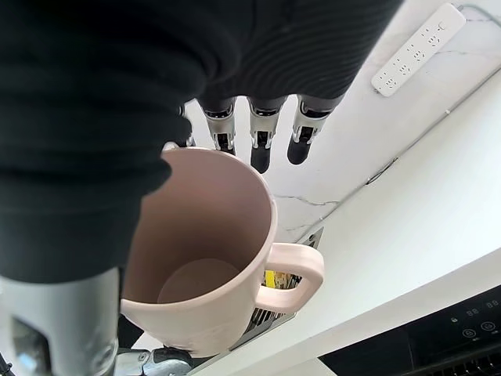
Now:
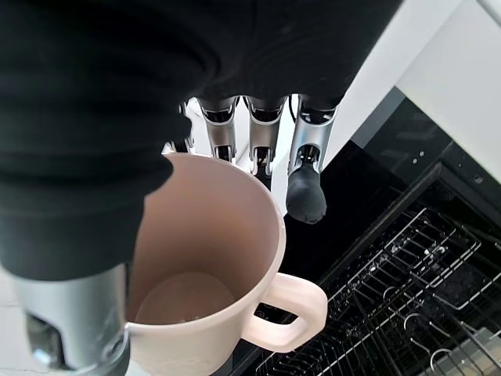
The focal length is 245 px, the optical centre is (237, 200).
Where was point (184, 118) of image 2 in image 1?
on the gripper
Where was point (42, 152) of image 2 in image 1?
on the gripper
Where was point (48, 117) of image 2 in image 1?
on the gripper
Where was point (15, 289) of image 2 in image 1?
on the gripper
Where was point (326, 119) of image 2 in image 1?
on the gripper
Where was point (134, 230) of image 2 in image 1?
on the gripper
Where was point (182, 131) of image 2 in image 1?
on the gripper
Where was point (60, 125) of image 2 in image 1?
on the gripper
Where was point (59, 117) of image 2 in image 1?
on the gripper
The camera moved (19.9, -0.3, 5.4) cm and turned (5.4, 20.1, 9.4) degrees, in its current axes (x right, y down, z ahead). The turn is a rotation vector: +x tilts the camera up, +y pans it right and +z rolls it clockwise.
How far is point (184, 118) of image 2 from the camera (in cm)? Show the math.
Same point in image 1: it moves with the camera, so can't triangulate
Depth by eye ≈ 6.4 cm
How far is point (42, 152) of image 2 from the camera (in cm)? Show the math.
Same point in image 1: it moves with the camera, so can't triangulate
Depth by eye ≈ 4.4 cm
